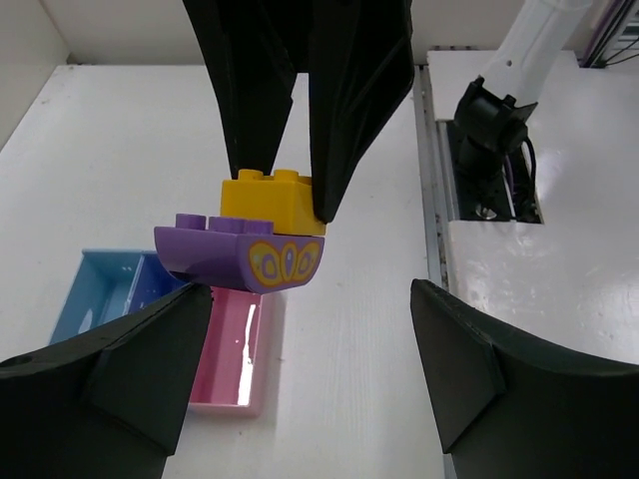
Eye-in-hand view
Along the viewing direction, how far away is point (426,164)?
60.5 centimetres
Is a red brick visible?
no
Quick check: how far is the yellow brick at (271,200) from point (158,48)? If something is missing from the image, reply "none".
80.9 centimetres
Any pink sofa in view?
no
